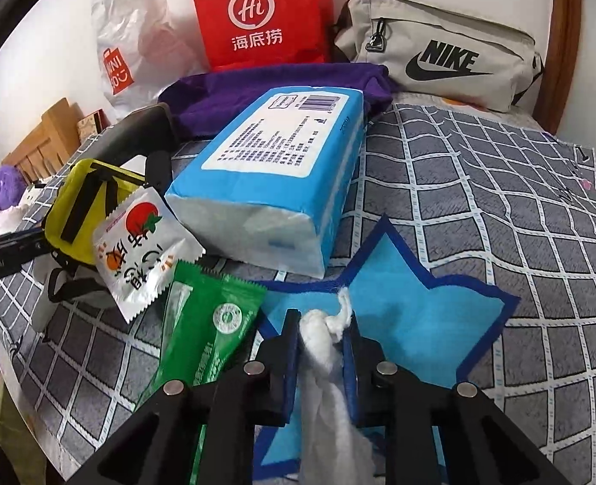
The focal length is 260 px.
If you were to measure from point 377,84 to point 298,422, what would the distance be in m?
0.345

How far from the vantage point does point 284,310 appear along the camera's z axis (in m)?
0.138

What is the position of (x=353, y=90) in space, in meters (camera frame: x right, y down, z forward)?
(0.044, -0.129, 0.193)

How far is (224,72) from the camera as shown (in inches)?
16.00

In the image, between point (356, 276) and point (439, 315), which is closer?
point (439, 315)

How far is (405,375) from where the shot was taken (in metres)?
0.070

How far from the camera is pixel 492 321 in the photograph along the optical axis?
0.352 feet

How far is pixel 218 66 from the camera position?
16.21 inches

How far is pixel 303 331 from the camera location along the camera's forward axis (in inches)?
4.14

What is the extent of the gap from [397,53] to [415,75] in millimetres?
45

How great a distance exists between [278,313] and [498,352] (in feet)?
0.399

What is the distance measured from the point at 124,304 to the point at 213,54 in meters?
0.481

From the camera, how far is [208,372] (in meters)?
0.116

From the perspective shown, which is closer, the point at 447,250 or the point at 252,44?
the point at 447,250

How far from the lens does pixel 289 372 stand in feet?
0.258

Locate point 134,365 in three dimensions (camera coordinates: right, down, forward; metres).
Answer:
(-0.102, 0.073, 0.125)

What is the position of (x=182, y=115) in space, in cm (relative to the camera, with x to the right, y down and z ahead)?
(-14.4, -15.4, 27.1)

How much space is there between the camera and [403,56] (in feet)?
0.997

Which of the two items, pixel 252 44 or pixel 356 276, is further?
pixel 252 44

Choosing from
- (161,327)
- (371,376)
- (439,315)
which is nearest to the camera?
(371,376)

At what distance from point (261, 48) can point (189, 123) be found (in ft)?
0.742

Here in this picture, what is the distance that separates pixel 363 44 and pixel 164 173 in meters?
0.379

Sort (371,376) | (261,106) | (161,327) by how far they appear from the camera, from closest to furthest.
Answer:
(371,376)
(161,327)
(261,106)
